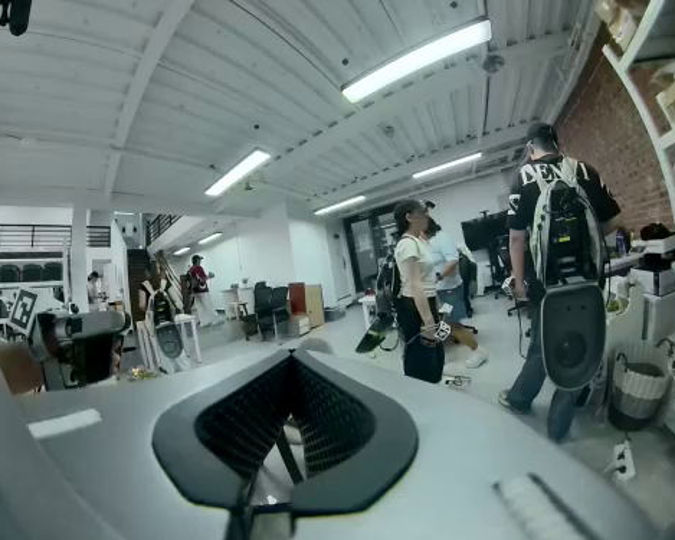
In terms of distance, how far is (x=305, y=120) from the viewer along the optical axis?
2117 millimetres

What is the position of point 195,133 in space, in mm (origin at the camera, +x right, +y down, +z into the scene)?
(-1516, -1492, 1759)

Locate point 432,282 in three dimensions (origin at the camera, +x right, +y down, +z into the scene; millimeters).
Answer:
(654, 96, 1491)

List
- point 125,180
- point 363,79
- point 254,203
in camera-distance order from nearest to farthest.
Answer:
point 363,79 < point 125,180 < point 254,203

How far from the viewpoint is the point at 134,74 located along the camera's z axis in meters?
0.785

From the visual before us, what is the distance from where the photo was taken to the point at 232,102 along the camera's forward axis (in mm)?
1541

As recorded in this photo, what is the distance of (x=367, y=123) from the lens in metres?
2.176

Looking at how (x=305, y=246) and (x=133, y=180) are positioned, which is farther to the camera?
(x=305, y=246)

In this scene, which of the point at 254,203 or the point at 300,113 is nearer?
the point at 300,113

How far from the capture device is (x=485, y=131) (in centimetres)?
306.1

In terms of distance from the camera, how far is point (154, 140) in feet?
5.270

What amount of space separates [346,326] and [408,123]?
3663mm

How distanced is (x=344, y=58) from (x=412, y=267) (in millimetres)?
1789

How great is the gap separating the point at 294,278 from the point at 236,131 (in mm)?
3089

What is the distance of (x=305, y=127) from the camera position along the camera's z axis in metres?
2.257

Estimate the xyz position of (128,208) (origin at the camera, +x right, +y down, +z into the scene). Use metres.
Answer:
(-3.405, -0.956, 2.473)

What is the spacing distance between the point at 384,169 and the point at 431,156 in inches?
35.68

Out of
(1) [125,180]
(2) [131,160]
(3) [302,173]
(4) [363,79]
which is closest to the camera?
(4) [363,79]

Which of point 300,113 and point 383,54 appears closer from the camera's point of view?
point 383,54

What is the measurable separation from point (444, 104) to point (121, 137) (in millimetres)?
3673

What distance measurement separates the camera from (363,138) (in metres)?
2.806

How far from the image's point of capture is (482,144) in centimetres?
320.9

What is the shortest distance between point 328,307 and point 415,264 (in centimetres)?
398.2
